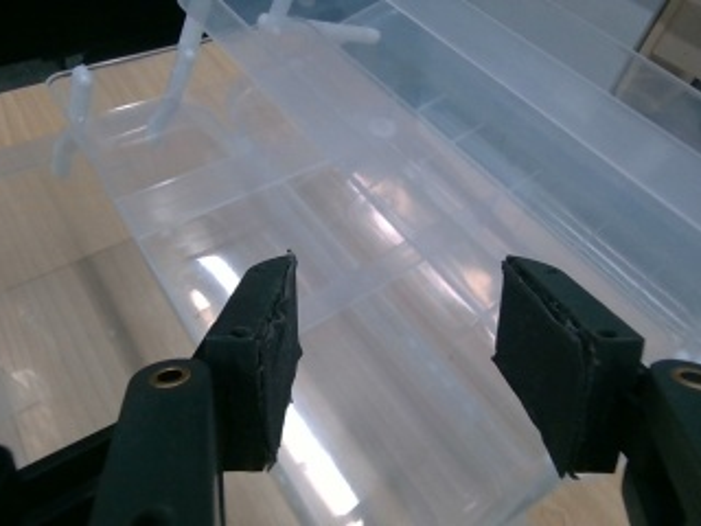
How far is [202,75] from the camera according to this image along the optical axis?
0.501 m

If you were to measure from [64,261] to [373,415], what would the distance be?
0.823 feet

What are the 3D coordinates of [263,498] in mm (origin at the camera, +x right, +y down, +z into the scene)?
(-49, 134, 271)

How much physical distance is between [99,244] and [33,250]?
0.045 m

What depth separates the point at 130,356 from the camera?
0.314m

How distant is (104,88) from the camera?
1.554 ft

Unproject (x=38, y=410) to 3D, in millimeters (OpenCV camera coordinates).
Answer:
(-189, 90, 289)

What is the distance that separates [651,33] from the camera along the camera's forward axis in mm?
1167

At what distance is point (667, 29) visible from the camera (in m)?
1.141

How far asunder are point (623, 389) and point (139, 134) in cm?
30.9

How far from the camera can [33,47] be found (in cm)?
140.0

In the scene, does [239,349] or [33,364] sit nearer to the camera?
[239,349]

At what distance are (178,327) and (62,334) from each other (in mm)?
75

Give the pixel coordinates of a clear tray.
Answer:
(421, 220)

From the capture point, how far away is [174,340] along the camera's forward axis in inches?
12.72

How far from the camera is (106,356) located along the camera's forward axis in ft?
1.027
